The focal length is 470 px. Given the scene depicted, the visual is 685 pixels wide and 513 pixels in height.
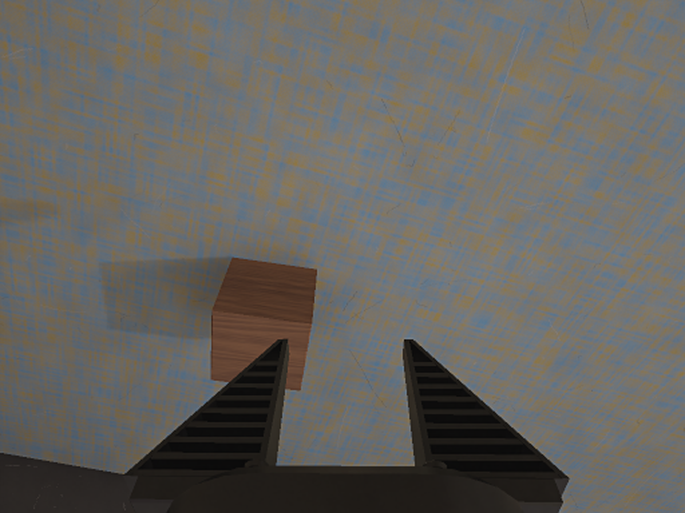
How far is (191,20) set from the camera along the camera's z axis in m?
0.19

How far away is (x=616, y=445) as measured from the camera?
334 millimetres

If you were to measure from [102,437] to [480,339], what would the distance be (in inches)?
10.69

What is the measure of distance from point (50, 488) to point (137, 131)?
0.29m

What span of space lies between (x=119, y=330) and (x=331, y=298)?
0.13 metres

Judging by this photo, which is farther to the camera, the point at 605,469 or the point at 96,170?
the point at 605,469

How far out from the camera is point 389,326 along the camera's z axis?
0.28 metres

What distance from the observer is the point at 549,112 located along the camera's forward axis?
0.680ft

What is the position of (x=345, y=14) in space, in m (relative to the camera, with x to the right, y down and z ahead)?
(0.001, -0.097, 0.187)

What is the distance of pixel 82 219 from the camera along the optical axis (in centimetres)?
23.9

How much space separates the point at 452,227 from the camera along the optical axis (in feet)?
0.79

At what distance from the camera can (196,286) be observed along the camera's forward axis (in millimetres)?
261

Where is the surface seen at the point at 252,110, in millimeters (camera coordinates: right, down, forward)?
(-40, -65, 208)

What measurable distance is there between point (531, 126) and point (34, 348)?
0.31 metres

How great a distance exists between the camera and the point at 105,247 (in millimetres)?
248

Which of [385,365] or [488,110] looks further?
[385,365]

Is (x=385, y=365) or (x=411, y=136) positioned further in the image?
(x=385, y=365)
